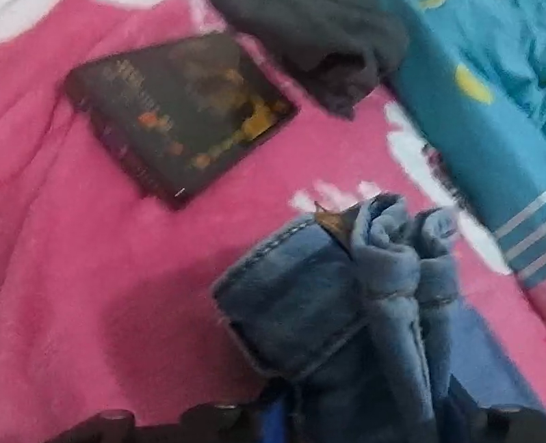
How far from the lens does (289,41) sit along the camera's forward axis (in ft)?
1.148

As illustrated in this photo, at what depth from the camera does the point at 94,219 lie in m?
0.169

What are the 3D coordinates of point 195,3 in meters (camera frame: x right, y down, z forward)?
(-0.054, -0.140, 0.308)

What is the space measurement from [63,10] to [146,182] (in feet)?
0.343

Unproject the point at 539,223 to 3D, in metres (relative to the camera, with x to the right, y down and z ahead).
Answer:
(0.279, -0.001, 0.488)

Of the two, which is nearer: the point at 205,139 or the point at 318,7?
the point at 205,139

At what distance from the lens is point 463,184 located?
53.6 centimetres

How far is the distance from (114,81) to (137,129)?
26mm

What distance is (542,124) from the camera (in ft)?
2.014

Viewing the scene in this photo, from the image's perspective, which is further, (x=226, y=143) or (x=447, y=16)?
(x=447, y=16)

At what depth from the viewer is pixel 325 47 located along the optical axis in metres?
0.350

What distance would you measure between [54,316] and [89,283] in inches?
0.68

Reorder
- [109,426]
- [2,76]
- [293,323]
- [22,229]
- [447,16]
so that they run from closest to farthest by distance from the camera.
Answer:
[109,426], [293,323], [22,229], [2,76], [447,16]

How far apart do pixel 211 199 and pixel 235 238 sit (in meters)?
0.021

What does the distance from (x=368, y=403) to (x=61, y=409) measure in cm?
8.5

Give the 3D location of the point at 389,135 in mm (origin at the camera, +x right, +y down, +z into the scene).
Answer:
(109, -82, 473)

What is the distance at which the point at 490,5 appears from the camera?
603 millimetres

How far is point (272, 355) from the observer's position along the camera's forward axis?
0.419ft

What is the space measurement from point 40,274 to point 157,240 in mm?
48

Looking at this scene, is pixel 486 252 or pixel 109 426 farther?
pixel 486 252

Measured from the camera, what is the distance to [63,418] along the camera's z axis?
0.126 metres

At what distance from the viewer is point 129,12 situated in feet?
0.806

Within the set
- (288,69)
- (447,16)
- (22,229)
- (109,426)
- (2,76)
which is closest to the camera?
(109,426)
